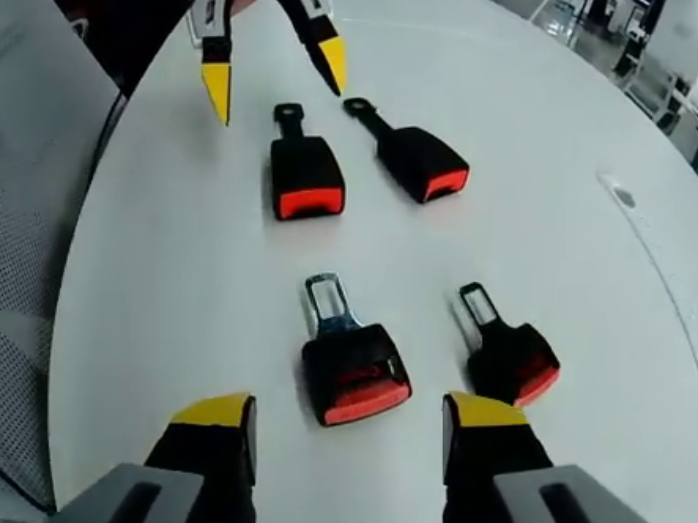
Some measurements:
From where this photo was taken, how far away is the surface at (394, 449)?

16.1 centimetres.

From where this photo was taken, how far away is the surface at (263, 73)?

36.4 centimetres.

From where this photo was taken, how far away is the surface at (613, 337)?

22.1 centimetres.

From where this photo was taken, how far away is the surface at (375, 262)?

22.7 centimetres.

From where this photo was taken, how far away is the surface at (475, 169)?

30.4 centimetres.

